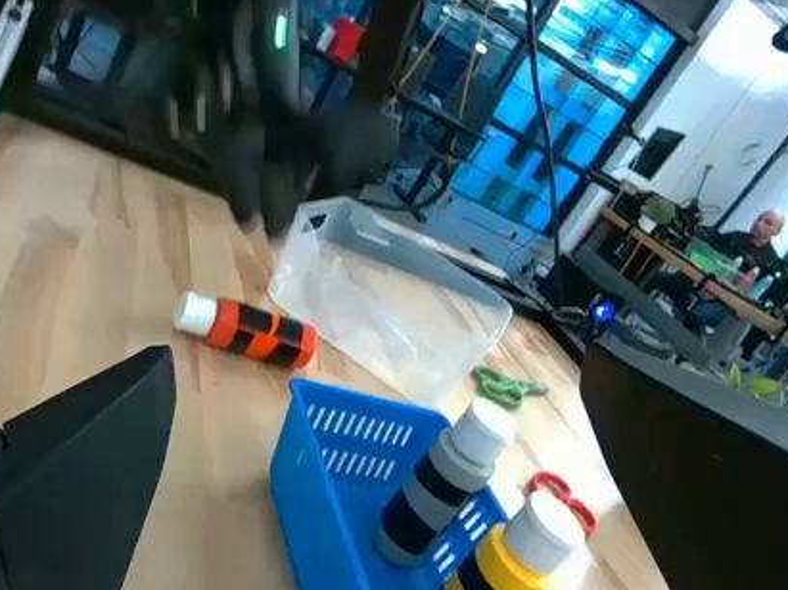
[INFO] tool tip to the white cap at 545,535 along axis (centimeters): 10.7
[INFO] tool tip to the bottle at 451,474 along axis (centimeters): 16.1
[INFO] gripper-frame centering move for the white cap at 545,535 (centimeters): right by 7.6, down by 13.7
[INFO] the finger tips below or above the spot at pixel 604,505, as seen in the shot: above
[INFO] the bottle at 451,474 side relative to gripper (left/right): right
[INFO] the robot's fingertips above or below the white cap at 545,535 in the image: above
